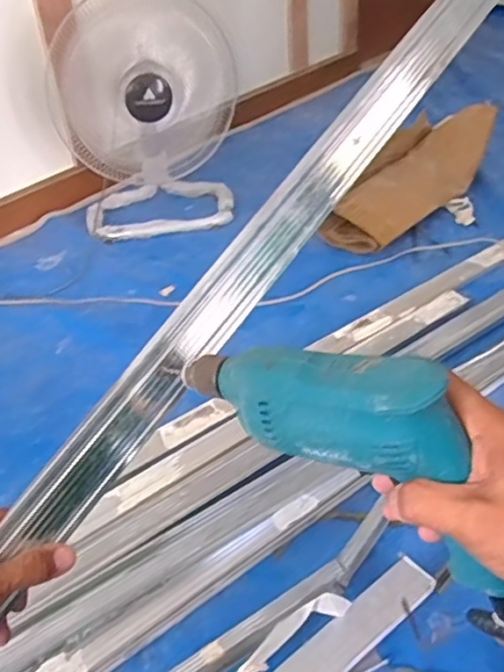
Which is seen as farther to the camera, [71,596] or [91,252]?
[91,252]

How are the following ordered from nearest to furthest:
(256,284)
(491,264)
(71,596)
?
(256,284) < (71,596) < (491,264)

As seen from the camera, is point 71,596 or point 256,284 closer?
point 256,284

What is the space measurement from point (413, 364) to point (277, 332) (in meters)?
0.977

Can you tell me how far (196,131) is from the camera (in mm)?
1657

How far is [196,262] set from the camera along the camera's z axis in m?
1.441

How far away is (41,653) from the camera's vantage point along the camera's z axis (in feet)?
2.445

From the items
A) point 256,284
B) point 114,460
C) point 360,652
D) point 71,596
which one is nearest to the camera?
point 114,460

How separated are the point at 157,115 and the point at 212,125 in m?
0.253

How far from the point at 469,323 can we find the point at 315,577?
0.677m

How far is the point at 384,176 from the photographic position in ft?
5.242

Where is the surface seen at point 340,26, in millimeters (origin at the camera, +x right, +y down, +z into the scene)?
(332, -1167, 2450)

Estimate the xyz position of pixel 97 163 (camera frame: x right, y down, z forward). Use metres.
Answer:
(-0.365, -0.404, 1.489)

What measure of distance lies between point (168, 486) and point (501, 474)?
0.678 m

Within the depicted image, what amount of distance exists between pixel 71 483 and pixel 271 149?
1691 mm

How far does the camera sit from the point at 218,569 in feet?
2.729

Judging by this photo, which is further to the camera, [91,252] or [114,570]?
[91,252]

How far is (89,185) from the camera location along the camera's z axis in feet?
5.768

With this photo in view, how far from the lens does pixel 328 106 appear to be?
221.4 centimetres

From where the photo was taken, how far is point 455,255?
4.870 ft

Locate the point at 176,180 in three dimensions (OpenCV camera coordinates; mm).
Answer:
(-205, -423, 1732)

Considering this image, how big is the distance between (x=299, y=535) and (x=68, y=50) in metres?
1.208

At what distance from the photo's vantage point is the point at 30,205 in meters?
1.666
